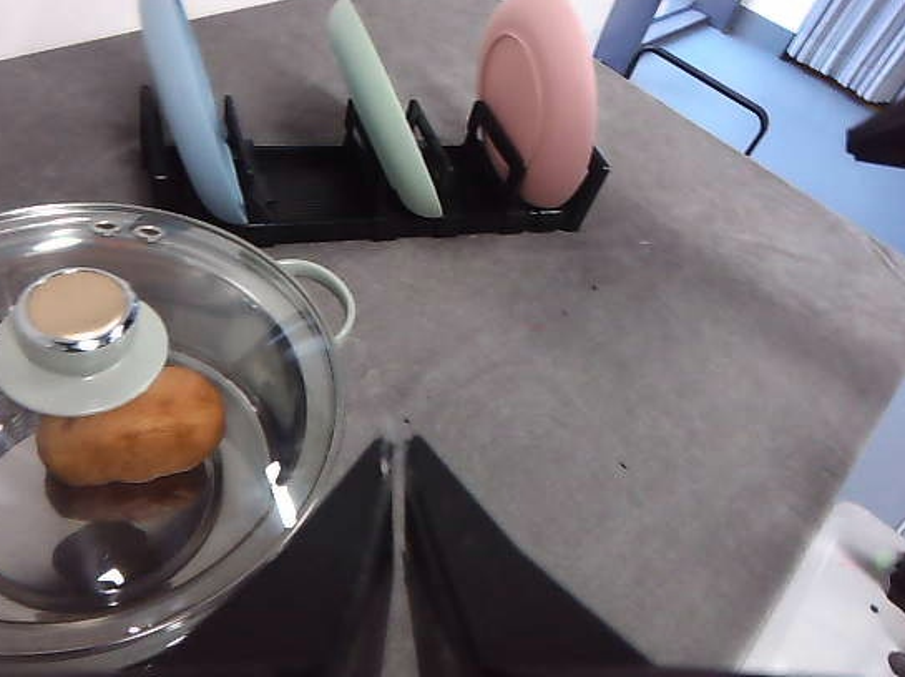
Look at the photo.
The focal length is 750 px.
Is the orange-brown potato closer to the right or left edge of the photo?
a: left b: right
a
Would the NumPy slice img[:, img.shape[1] // 2:] include the orange-brown potato?
a: yes b: no
b
Suppose you trimmed away the left half of the picture. Would most of the blue plate seen at (x=185, y=88) remain?
a: yes b: no
b
